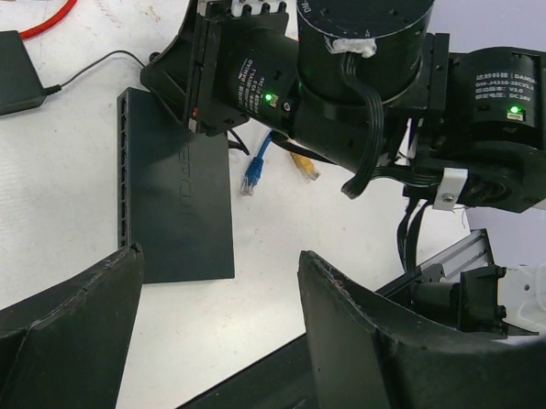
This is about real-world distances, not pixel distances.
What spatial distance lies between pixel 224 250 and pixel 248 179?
0.301 ft

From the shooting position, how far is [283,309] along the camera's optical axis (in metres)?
0.42

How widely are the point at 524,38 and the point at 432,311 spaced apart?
0.49m

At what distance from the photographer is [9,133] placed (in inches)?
10.49

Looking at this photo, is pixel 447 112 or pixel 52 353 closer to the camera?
pixel 52 353

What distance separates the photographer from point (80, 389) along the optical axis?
0.289 feet

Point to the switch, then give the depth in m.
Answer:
(181, 203), 0.329 m

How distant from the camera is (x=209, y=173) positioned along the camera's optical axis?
1.163 feet

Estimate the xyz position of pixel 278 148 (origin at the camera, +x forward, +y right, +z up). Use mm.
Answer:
(457, 5, 64)

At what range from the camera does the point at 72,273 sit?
28.3 centimetres

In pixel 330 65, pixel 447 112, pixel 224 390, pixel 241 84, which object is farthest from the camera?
pixel 224 390

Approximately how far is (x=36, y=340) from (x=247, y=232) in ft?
1.11

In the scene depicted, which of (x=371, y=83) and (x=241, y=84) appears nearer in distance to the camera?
(x=371, y=83)

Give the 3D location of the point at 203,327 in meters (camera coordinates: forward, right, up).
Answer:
(0.355, -0.064, -0.112)

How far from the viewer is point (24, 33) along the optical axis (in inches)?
11.00

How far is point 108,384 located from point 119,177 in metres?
0.24

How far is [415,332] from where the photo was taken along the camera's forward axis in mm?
74

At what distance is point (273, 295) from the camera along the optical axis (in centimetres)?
41.8
